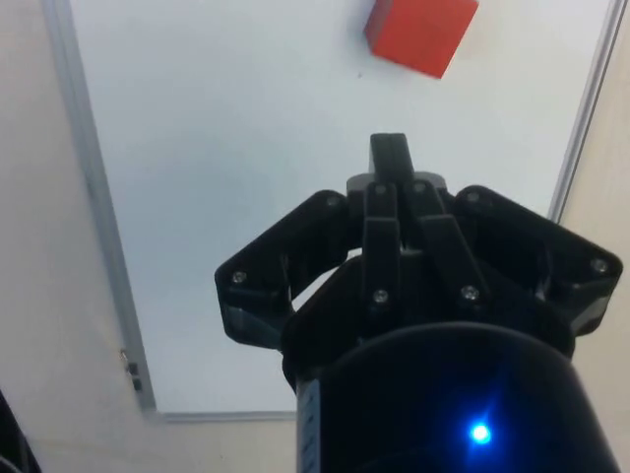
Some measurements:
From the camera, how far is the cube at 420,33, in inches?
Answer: 15.0 inches or so.
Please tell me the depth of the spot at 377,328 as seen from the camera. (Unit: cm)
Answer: 13.7 centimeters from the camera.
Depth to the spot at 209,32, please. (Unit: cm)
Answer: It's roughly 41.6 centimeters from the lens.
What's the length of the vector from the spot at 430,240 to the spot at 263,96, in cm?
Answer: The distance is about 31.9 centimeters.
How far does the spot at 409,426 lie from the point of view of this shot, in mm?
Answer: About 105 millimeters from the camera.
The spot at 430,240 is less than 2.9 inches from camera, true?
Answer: No
